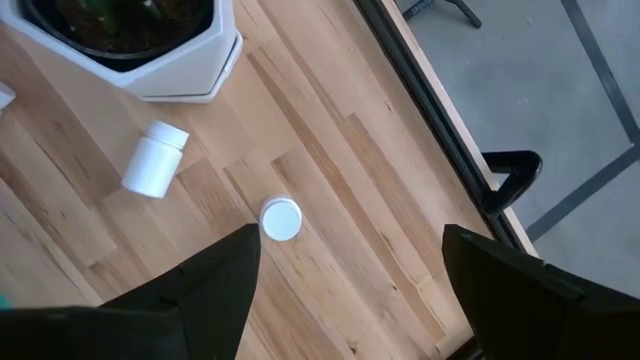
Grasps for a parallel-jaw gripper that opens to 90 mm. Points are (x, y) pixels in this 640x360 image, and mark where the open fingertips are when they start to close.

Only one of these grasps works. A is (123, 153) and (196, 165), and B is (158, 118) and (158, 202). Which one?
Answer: A

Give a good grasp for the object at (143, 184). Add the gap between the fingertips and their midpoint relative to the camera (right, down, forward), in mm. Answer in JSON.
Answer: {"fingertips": [[131, 147], [190, 171]], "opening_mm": 61, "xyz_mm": [-169, -22, 331]}

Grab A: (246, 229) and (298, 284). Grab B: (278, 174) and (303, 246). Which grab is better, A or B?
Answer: B

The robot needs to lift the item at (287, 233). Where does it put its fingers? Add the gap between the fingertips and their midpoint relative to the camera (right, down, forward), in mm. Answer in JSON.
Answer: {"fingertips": [[254, 225], [306, 204]], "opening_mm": 56, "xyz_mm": [-45, 34, 326]}

